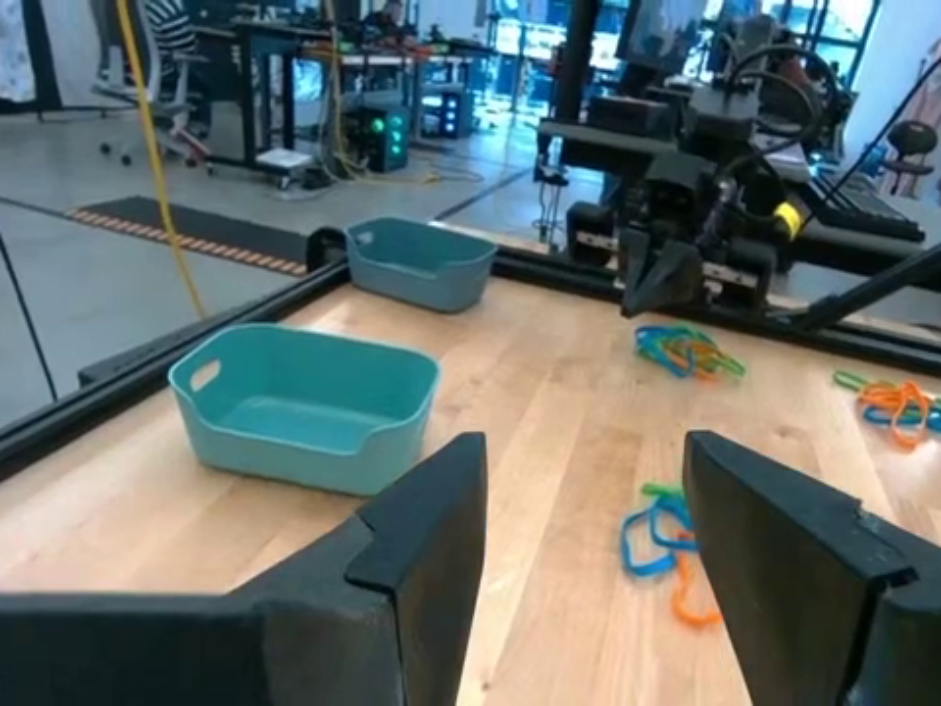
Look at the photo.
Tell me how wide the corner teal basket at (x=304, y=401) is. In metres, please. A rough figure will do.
0.16 metres or so.

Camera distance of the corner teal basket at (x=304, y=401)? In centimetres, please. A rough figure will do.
Roughly 46 centimetres.

